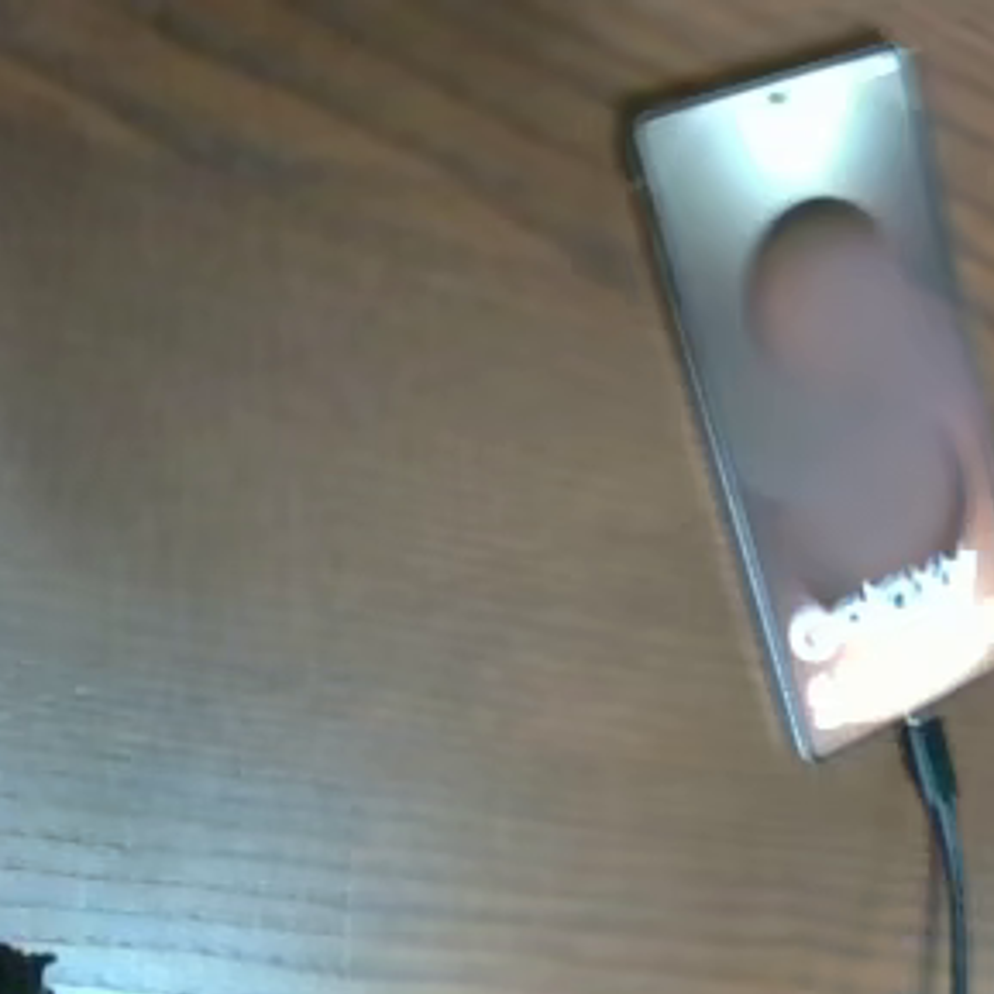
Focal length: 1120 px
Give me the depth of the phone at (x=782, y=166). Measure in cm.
25.6 centimeters.
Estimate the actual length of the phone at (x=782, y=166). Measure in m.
0.159 meters.
